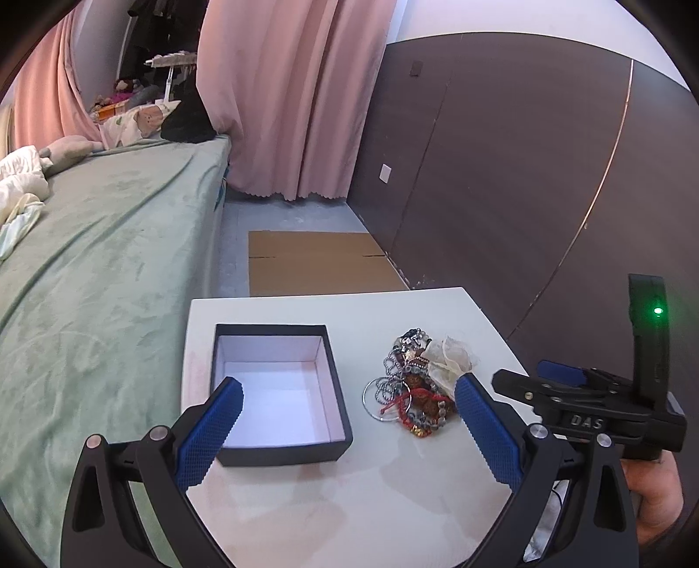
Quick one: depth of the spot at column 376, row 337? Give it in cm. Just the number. 34.0
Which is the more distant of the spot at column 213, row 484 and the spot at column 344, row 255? spot at column 344, row 255
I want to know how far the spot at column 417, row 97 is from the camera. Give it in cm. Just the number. 98.1
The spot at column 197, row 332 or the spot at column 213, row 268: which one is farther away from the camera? spot at column 213, row 268
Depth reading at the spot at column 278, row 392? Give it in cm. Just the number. 25.0
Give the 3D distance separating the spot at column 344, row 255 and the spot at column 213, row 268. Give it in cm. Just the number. 70.7
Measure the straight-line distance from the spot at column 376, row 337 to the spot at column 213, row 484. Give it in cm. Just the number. 25.4
